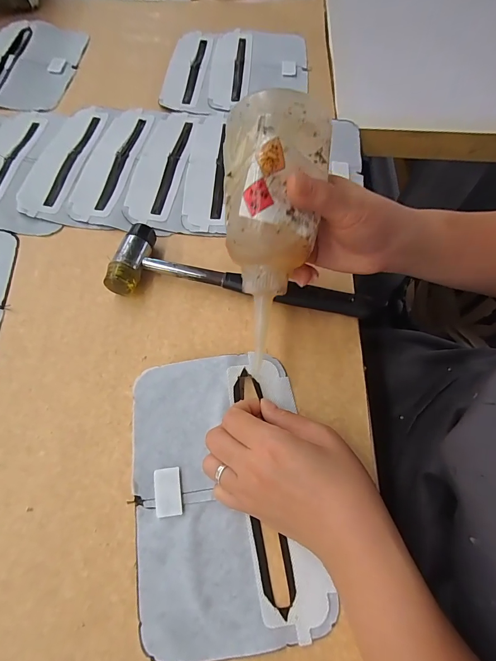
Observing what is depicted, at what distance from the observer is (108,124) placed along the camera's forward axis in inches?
16.75

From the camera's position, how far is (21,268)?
1.071 feet

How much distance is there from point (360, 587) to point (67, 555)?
189mm

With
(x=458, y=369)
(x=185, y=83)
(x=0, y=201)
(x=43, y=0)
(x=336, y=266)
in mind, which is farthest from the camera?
(x=43, y=0)

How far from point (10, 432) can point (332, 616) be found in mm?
268

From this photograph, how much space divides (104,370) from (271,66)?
47.8cm

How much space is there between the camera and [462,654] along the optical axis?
0.571ft

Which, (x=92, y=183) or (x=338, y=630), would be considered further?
(x=92, y=183)

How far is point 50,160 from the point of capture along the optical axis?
0.40m

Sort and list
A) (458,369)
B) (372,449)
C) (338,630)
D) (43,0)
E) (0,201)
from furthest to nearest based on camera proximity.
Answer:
(43,0), (458,369), (0,201), (372,449), (338,630)

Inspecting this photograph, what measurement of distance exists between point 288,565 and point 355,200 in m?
0.25

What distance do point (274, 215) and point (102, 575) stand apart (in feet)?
0.85

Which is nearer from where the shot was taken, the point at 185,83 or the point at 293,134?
the point at 293,134

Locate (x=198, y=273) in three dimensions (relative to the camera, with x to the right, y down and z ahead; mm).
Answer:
(-47, -51, 315)

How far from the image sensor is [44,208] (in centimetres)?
36.1

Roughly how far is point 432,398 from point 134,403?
29.5 cm

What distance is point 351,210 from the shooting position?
0.23m

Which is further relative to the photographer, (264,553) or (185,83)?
(185,83)

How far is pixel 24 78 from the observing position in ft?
1.52

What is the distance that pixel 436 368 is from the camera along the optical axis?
17.09 inches

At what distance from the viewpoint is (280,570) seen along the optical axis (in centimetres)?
21.8

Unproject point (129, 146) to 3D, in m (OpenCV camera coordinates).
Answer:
(-0.143, -0.216, 0.408)

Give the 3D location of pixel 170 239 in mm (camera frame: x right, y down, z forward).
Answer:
(-82, -93, 355)
